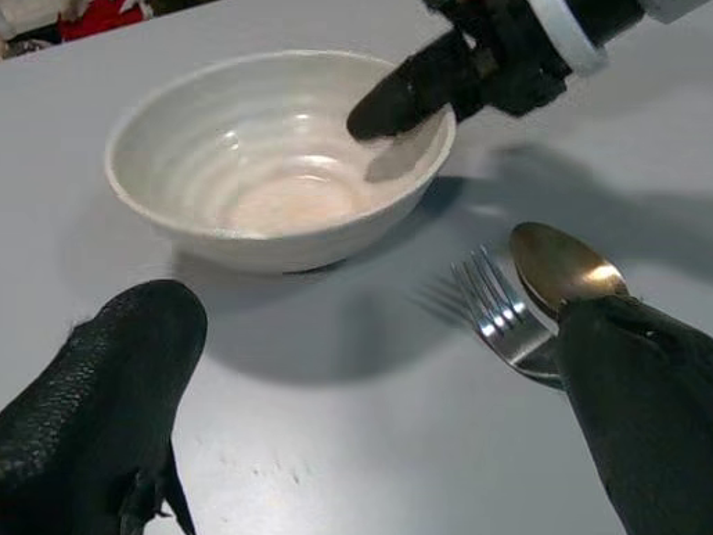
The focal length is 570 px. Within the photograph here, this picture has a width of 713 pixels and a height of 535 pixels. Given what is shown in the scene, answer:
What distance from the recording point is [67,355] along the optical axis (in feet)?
0.228

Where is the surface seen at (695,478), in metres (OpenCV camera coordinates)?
(0.040, 0.025, 0.068)

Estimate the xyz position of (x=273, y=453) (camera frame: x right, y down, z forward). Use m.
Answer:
(-0.034, 0.077, 0.228)

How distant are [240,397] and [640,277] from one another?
201 millimetres

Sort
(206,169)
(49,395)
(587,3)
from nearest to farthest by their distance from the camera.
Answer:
(49,395) < (587,3) < (206,169)

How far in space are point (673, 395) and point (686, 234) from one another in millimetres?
263

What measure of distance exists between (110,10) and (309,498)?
4.045ft

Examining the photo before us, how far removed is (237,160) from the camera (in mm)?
320

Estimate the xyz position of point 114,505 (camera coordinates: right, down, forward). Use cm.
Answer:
(-2.9, 2.8, 6.5)

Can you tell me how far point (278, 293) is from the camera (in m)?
0.286

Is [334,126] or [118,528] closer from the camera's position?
[118,528]

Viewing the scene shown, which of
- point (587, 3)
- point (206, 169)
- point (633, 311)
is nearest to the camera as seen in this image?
point (633, 311)

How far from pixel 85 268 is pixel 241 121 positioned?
12.2 centimetres

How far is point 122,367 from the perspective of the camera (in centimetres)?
6.8

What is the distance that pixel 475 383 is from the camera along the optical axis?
244mm

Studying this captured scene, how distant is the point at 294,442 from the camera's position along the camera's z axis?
0.758 feet

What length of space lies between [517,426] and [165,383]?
0.183 m

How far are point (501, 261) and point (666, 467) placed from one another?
0.226 meters

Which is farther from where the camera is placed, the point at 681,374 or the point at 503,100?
the point at 503,100

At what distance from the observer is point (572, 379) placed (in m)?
0.099

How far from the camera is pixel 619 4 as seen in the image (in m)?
0.223

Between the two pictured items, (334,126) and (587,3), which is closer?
(587,3)

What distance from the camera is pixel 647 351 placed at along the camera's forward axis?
79 millimetres
